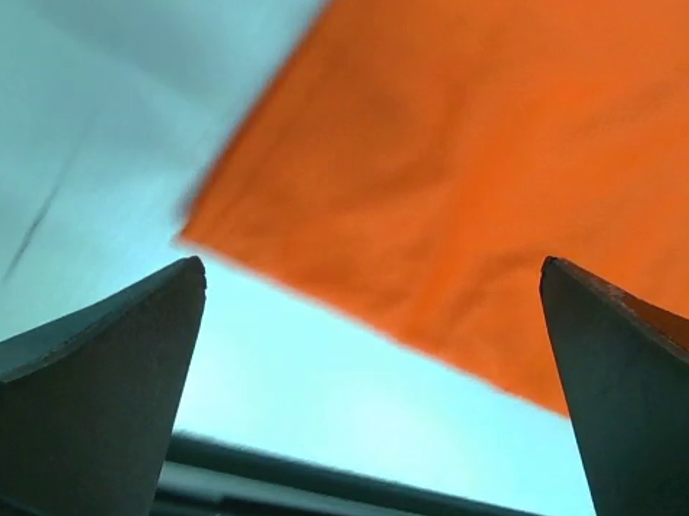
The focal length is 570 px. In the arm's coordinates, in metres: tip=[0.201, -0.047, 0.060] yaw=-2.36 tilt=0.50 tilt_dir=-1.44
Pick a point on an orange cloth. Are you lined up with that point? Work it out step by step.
Orange cloth: pixel (571, 57)
Where the gripper would land: (325, 185)
Gap right in the picture ≈ 0.090 m
Gap up in the picture ≈ 0.038 m
Picture right, in the arm's axes = (cos(yaw), sin(yaw)) = (cos(-2.36), sin(-2.36)) = (-0.710, -0.704)
Picture up, in the arm's axes = (-sin(yaw), cos(yaw)) = (0.704, -0.710)
Move = gap right × picture right + gap up × picture up = 0.090 × (-0.710, -0.704) + 0.038 × (0.704, -0.710) = (-0.037, -0.090) m
Goal = tip + move = (0.201, -0.047) + (-0.037, -0.090) = (0.164, -0.137) m
Distance to move = √((-0.037)² + (-0.090)²) = 0.097 m
Lined up (within 0.02 m)? 0.097 ≥ 0.02, so no
